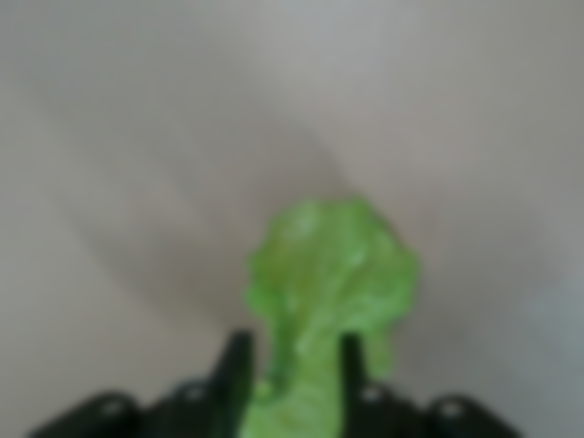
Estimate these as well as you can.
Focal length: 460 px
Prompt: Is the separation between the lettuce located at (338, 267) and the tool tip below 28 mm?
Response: No.

